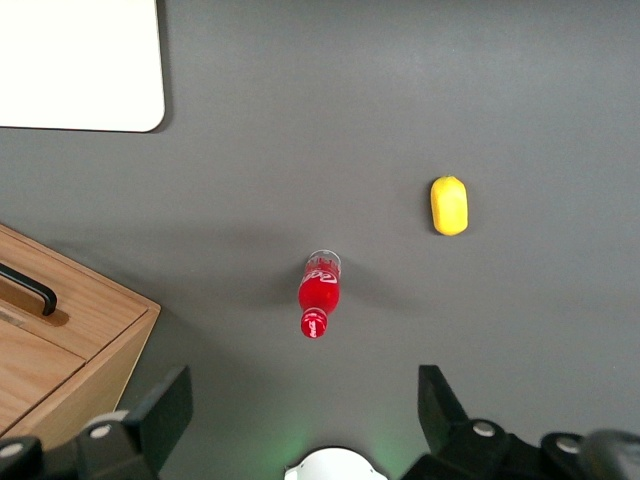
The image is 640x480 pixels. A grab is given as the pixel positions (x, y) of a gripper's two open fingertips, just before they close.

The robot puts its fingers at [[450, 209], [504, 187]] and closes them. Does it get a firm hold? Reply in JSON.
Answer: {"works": false, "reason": "finger_hits_object"}

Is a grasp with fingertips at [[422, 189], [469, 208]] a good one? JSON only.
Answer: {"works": true}

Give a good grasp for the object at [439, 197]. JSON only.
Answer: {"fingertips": [[419, 204], [471, 199]]}

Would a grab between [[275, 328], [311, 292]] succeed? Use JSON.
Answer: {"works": false, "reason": "slips"}

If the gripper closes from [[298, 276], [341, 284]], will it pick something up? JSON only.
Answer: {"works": false, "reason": "misses"}

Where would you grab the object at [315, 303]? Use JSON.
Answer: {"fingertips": [[294, 306], [336, 313]]}

